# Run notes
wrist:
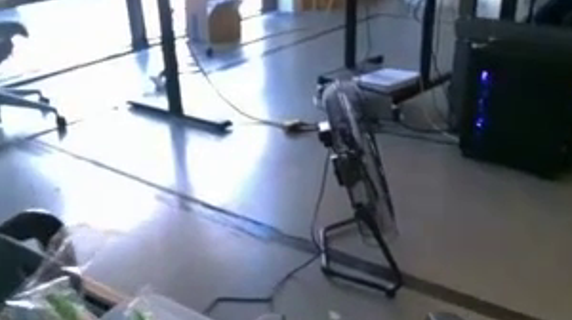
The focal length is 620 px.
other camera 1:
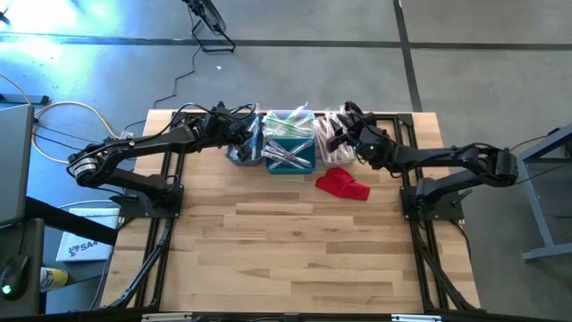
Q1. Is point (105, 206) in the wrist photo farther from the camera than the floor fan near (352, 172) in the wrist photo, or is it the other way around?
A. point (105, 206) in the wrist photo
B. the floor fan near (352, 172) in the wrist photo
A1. A

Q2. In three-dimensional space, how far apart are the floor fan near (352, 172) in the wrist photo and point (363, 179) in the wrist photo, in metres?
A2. 0.04 m

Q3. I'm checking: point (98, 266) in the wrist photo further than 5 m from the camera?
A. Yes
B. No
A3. B

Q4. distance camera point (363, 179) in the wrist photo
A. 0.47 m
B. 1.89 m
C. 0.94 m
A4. B

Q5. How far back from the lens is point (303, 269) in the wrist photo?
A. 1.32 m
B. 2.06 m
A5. B

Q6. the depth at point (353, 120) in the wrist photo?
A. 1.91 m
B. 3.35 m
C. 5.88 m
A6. A

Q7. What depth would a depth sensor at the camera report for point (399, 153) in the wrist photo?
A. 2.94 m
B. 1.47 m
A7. A

